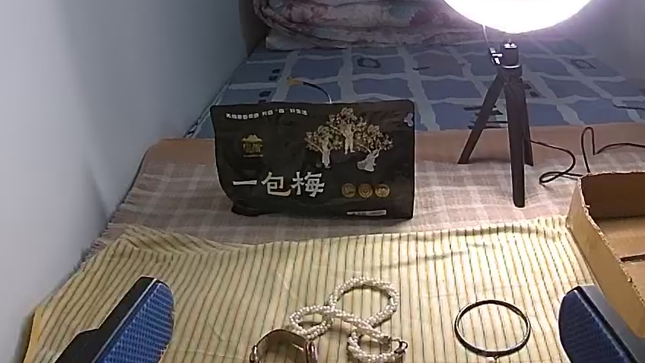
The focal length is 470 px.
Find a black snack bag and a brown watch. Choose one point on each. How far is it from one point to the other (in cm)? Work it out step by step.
Black snack bag: at (320, 160), depth: about 54.2 cm
Brown watch: at (307, 356), depth: about 36.0 cm
Gap in the image plane: about 15.8 cm
Depth gap = 54.2 - 36.0 = 18.2 cm
Distance = sqrt(gap in the image plane^2 + depth gap^2) = sqrt(15.8^2 + 18.2^2) = 24.1 cm
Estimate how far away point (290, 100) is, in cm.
97.9
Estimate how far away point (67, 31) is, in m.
0.474
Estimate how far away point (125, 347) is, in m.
0.082
